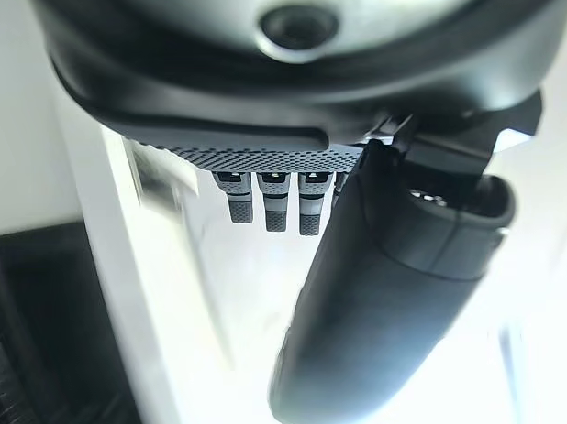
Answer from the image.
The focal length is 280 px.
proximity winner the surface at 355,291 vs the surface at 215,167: the surface at 355,291
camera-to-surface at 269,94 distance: 51 mm
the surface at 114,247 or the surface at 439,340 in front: the surface at 439,340
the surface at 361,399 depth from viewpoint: 77 mm
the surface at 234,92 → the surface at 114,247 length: 328 mm
